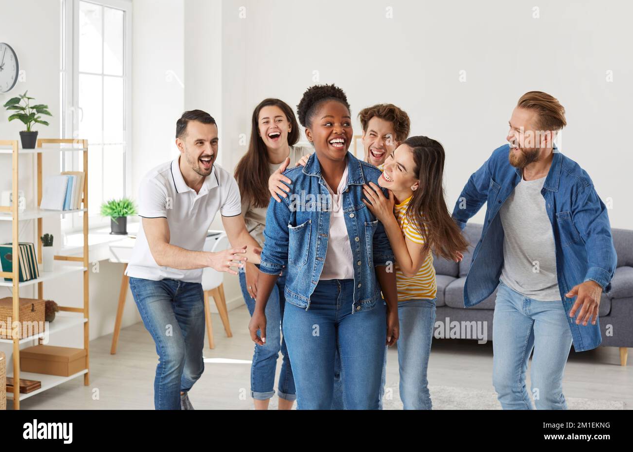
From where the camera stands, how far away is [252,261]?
2666 millimetres

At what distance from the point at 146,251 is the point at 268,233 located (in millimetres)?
807

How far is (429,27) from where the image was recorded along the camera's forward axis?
5473 mm

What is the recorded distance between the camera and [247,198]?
9.70ft

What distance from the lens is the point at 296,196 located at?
2119 millimetres

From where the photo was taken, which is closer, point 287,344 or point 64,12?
point 287,344

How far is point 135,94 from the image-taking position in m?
5.28

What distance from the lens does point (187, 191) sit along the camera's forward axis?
2756mm

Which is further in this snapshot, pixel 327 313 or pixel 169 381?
pixel 169 381

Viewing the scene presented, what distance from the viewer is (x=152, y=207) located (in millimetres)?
2647

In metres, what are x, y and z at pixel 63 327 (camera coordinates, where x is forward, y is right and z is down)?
(3.65, -1.39, 0.56)

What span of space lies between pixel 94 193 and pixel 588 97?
12.7 ft

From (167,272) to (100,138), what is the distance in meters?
2.61

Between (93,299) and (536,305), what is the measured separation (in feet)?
10.7

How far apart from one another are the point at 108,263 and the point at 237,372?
135 centimetres

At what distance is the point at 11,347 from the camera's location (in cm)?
369

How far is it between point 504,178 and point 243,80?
3.79 metres

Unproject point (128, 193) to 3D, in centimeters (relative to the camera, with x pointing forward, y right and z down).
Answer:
(536, -151, -26)

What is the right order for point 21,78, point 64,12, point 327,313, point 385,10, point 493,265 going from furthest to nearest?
point 385,10 > point 64,12 > point 21,78 > point 493,265 > point 327,313

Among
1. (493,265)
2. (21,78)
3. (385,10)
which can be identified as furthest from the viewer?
(385,10)

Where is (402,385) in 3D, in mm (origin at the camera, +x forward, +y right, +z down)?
(2365, 305, 568)

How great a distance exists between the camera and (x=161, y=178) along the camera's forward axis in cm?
271

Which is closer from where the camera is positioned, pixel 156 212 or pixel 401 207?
pixel 401 207
